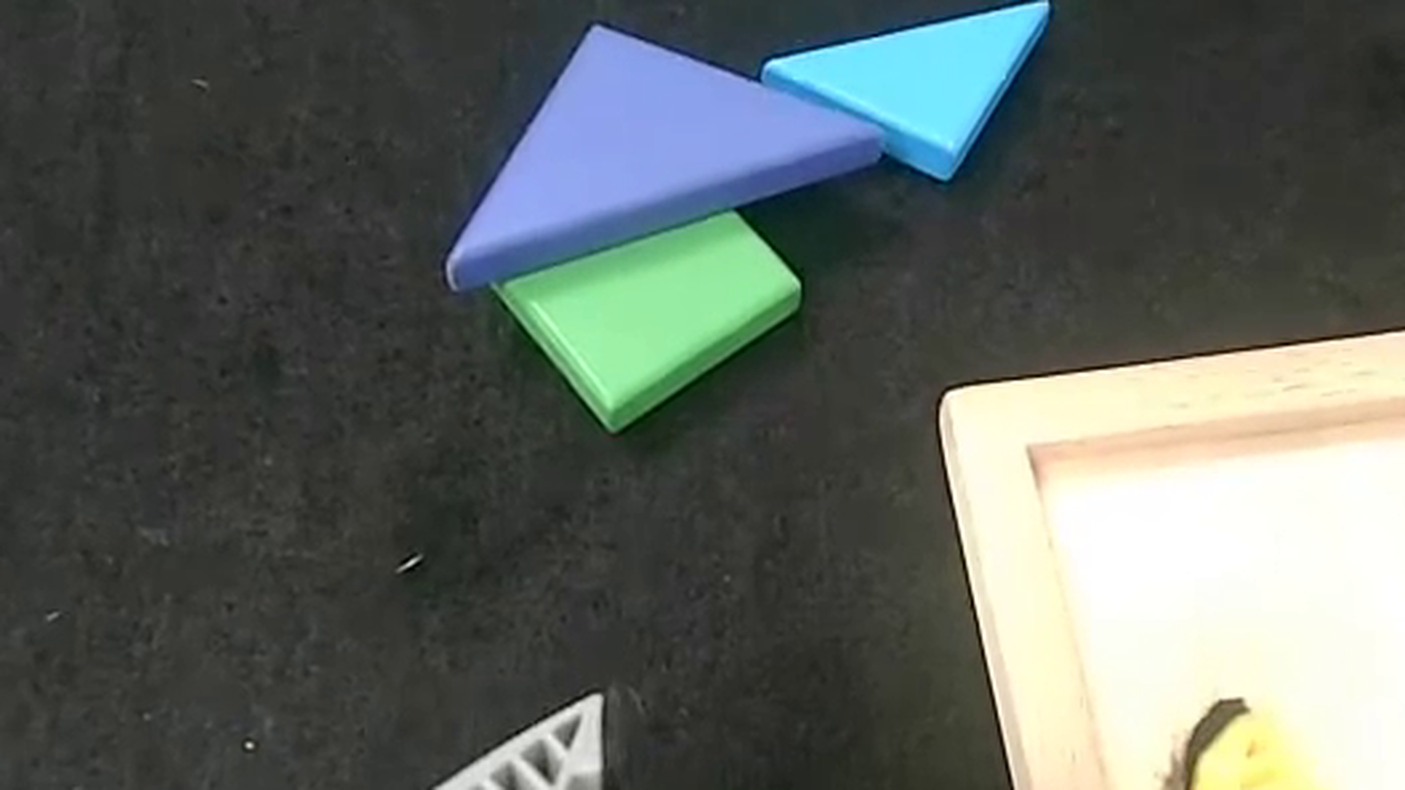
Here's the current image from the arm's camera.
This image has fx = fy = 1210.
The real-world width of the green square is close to 1in.
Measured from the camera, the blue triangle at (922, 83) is 7in away.
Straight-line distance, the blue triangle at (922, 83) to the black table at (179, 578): 5in.
